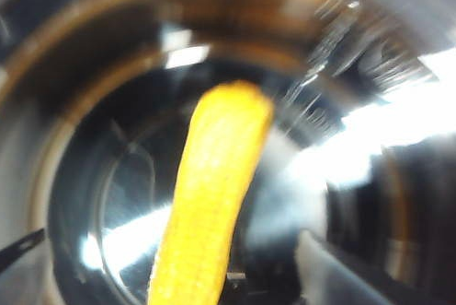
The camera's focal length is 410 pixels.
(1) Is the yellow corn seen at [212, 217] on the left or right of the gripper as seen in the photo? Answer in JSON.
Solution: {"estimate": "right"}
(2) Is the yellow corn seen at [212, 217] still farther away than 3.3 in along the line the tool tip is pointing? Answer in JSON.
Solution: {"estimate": false}
